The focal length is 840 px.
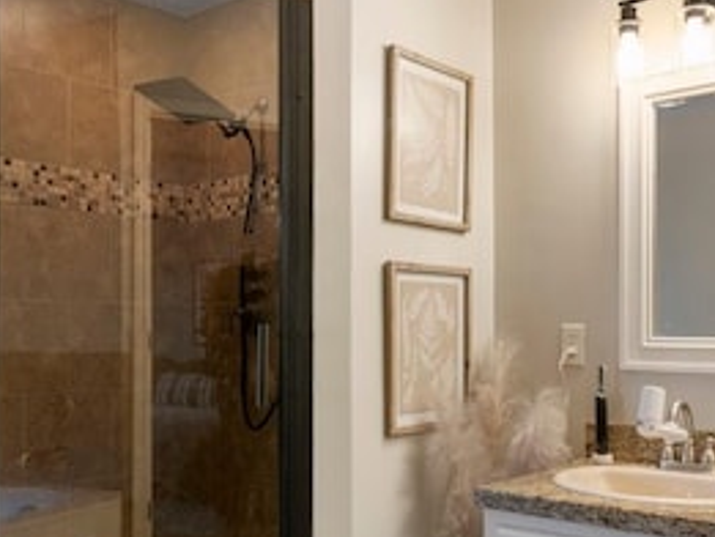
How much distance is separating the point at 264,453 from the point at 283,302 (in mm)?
421

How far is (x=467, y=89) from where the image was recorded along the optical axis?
2619 mm

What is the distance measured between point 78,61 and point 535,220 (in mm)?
1365

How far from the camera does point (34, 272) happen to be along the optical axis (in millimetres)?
2236

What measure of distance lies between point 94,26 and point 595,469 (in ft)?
5.78

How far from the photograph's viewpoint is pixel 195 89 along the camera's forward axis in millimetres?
2386

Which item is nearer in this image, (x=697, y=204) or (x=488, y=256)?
(x=697, y=204)

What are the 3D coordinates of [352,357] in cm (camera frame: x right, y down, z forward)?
(-1, 24, 220)

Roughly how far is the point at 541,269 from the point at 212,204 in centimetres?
100

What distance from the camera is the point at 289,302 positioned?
2246 millimetres

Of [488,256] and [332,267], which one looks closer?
[332,267]

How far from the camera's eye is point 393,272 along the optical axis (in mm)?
2305

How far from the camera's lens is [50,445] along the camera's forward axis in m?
2.27

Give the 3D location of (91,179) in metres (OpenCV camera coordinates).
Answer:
(-0.70, -0.23, 2.33)

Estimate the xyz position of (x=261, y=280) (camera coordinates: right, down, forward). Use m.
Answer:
(-0.25, 0.04, 2.33)

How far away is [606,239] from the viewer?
241 cm

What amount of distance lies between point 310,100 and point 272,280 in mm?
490

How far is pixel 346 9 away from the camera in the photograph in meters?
2.27

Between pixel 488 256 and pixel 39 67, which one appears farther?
pixel 488 256

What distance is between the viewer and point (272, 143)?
91.0 inches

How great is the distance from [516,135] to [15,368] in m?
1.59
